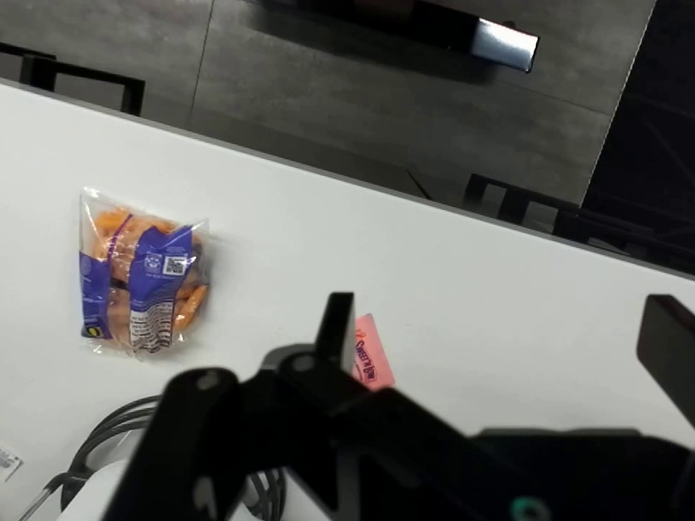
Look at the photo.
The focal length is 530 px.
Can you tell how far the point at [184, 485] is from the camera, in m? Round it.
0.08

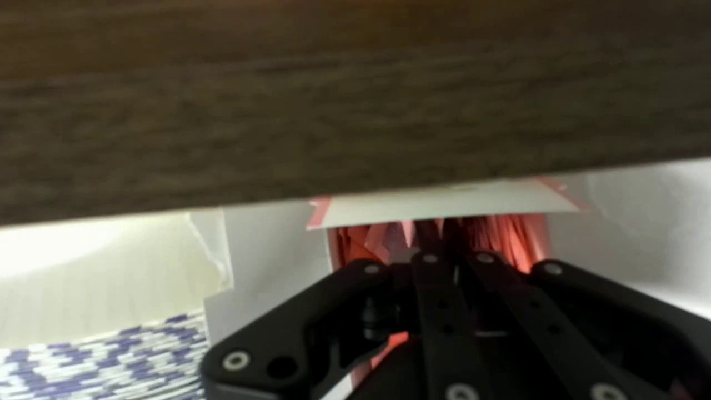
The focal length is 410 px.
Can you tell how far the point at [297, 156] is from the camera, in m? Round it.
0.06

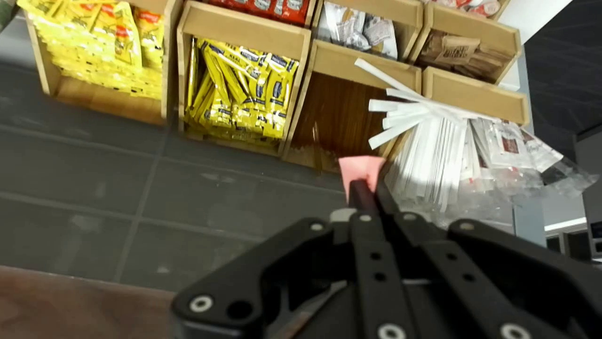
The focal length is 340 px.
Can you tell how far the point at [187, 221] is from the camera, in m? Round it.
0.55

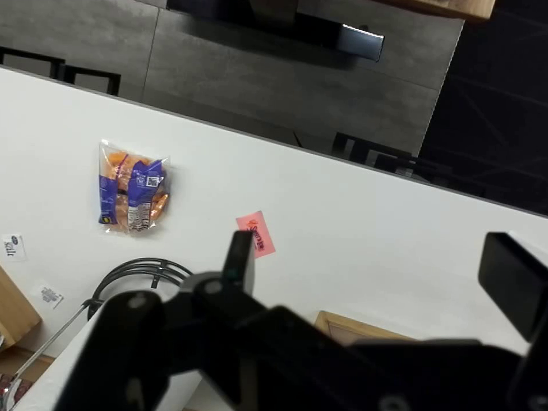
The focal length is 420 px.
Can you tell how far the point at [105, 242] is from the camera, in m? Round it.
0.58

